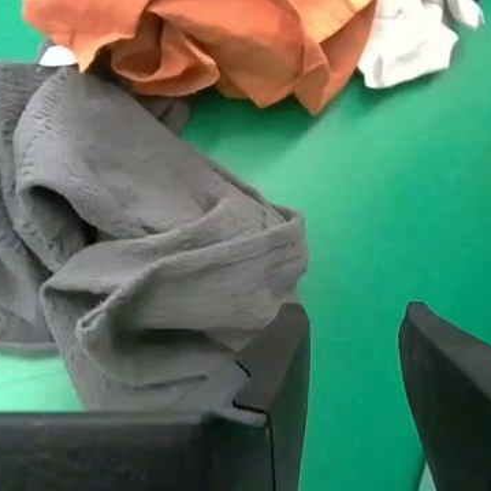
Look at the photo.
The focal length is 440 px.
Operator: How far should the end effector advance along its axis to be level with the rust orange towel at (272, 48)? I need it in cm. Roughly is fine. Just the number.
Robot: 24
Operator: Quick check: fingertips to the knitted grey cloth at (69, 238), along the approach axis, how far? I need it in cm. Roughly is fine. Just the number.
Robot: 15
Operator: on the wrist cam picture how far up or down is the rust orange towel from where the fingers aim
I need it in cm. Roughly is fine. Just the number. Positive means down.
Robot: -8
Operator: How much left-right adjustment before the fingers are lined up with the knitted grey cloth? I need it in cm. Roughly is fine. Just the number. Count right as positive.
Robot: -15
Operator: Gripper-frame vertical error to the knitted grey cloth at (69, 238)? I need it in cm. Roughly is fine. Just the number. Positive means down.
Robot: 3
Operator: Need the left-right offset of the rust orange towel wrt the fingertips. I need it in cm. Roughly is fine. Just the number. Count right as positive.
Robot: -4
